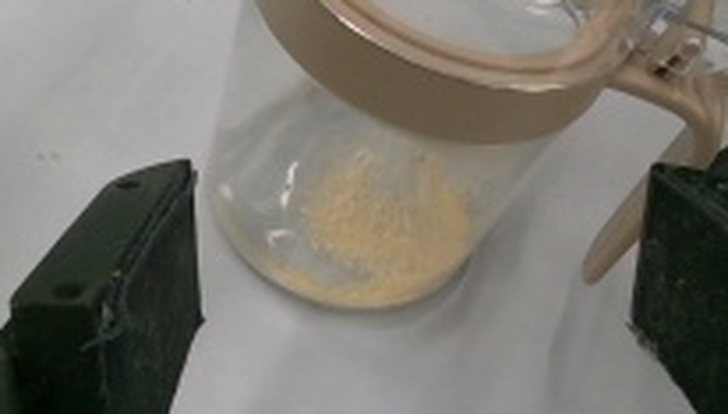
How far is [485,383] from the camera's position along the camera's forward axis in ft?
0.684

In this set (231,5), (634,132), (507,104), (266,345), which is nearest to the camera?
(507,104)

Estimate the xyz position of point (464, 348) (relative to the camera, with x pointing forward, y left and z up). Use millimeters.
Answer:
(213, -28, -39)

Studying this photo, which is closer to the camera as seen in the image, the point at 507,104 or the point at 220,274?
the point at 507,104

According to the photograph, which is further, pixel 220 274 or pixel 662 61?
pixel 220 274

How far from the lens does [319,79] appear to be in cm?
15.6

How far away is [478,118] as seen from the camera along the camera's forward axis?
0.147 m

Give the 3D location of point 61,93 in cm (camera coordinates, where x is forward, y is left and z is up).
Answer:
(21.4, 8.5, 3.2)

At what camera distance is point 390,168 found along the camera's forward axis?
0.547ft

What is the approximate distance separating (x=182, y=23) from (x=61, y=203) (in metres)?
0.076

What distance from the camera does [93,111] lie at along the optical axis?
0.215 m

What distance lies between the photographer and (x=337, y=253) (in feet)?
0.633

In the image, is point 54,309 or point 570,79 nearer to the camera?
point 54,309

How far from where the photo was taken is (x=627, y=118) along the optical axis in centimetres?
28.3

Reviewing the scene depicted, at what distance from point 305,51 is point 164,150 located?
0.078 metres

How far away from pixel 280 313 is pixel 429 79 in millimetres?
85

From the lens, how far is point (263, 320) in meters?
0.198

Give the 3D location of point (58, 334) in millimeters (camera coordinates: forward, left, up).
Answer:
(70, 28, -12)

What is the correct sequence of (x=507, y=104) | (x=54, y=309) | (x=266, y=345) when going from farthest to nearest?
(x=266, y=345)
(x=507, y=104)
(x=54, y=309)

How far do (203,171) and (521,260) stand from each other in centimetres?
9.8

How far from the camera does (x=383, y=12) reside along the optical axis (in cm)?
13.9

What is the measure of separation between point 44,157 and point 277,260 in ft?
0.225

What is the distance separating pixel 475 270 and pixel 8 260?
0.127 m
